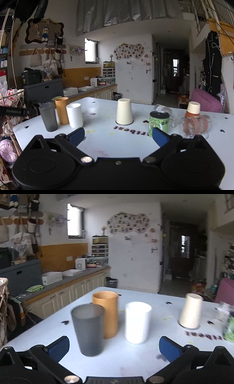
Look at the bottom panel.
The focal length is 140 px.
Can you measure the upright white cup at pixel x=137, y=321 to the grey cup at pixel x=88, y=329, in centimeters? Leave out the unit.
11.8
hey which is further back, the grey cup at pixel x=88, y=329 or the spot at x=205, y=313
spot at x=205, y=313
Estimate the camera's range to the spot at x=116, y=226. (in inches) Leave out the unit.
112.3
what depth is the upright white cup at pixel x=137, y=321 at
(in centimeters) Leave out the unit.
33.0
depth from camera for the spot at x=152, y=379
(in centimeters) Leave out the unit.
5.7
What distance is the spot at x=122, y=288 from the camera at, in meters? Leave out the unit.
3.212
